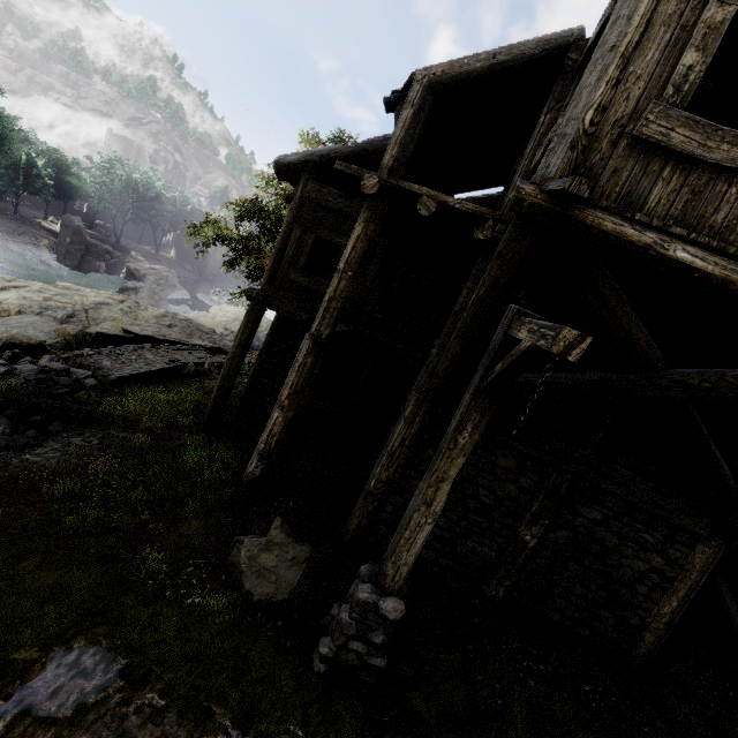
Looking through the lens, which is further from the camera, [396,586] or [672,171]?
[396,586]

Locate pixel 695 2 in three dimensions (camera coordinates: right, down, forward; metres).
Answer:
(2.95, -3.31, 3.33)

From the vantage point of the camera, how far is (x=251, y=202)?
18.5 meters

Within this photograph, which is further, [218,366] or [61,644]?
[218,366]

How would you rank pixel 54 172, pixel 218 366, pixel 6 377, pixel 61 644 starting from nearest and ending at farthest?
pixel 61 644 < pixel 6 377 < pixel 218 366 < pixel 54 172

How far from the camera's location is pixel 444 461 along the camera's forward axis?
4.00m

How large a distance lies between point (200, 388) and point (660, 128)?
1480 centimetres

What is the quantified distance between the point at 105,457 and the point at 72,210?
7127cm

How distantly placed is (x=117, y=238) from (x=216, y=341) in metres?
42.6

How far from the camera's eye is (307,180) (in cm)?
877

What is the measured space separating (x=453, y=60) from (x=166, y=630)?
8665 mm

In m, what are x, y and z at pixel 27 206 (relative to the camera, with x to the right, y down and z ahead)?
(-47.86, -22.68, 51.66)

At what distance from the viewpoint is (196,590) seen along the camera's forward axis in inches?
191

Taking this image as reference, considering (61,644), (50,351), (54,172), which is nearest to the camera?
(61,644)

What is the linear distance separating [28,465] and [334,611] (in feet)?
21.2

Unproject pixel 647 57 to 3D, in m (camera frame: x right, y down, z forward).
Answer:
(2.59, -2.90, 3.43)

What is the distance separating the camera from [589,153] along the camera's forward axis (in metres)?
3.61

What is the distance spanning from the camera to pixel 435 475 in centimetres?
404

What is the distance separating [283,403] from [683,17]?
6.89 m

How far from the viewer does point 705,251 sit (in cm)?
346

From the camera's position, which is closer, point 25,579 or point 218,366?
point 25,579

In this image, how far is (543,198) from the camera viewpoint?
3.61 m

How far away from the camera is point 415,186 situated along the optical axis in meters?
5.89
